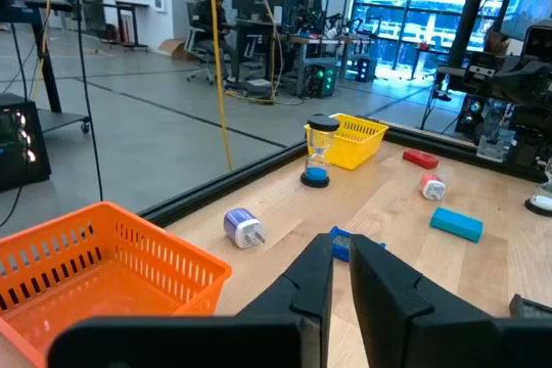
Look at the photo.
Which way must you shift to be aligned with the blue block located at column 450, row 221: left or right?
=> right
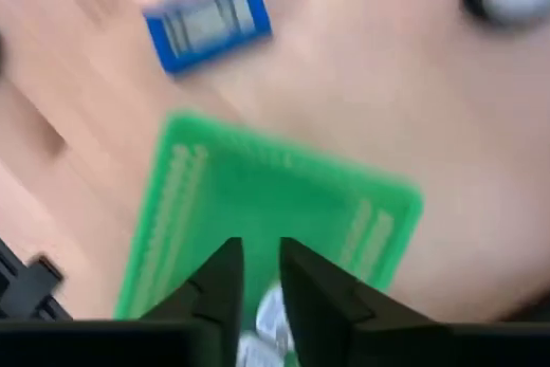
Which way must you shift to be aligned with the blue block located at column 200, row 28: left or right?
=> left
